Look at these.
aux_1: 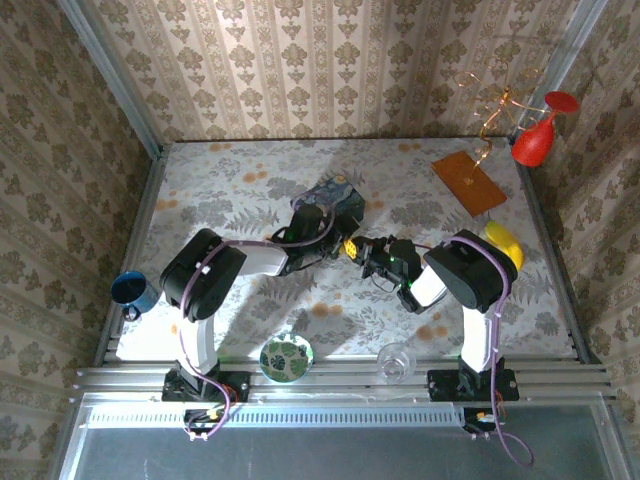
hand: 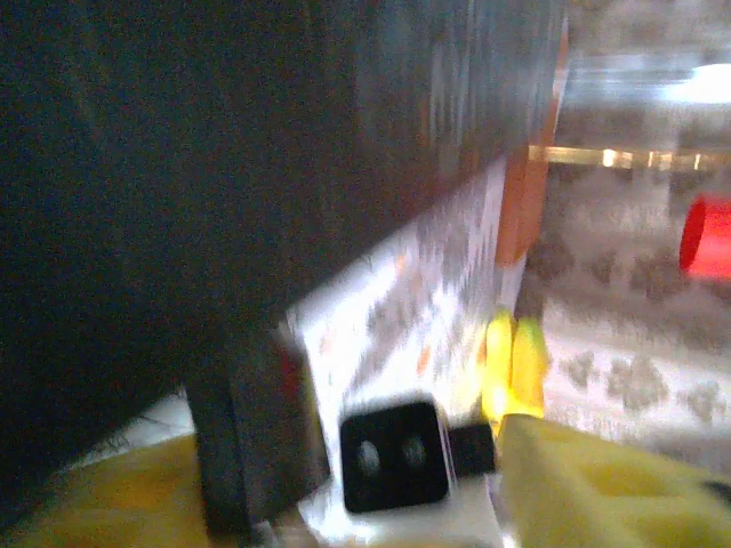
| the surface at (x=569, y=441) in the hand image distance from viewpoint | 7.6 centimeters |
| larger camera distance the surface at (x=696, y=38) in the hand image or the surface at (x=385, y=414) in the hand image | the surface at (x=696, y=38) in the hand image |
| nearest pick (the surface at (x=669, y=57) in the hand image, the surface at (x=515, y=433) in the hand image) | the surface at (x=515, y=433) in the hand image |
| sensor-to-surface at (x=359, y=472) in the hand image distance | 17.1 centimeters |
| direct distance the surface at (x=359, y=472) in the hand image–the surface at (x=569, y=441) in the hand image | 11.3 centimeters |
